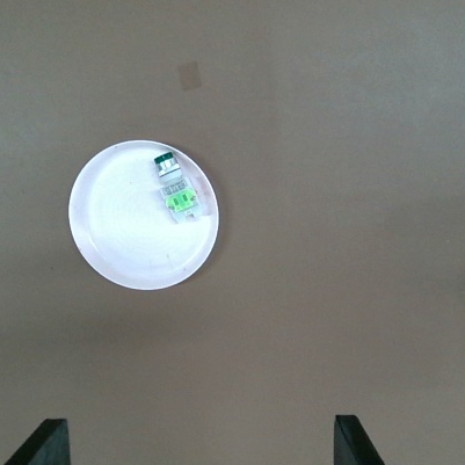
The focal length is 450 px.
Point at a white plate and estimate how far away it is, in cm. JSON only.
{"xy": [128, 234], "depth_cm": 57.1}
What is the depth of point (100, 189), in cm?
56.0
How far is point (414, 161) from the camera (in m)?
0.549
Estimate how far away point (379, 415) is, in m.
0.623
